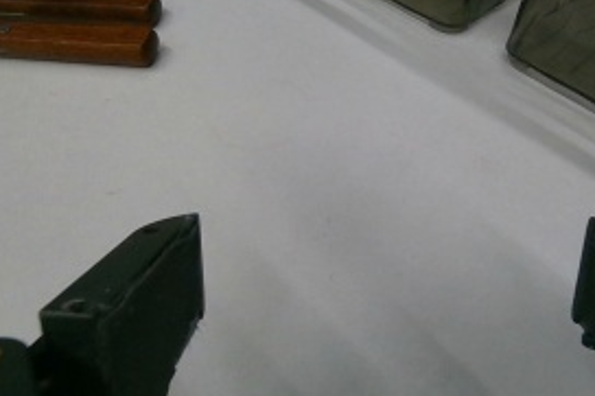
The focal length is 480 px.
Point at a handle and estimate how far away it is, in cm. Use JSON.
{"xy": [60, 42], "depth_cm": 18.9}
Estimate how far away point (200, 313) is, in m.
0.092
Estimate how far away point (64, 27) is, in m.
0.192
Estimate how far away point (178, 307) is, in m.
0.081
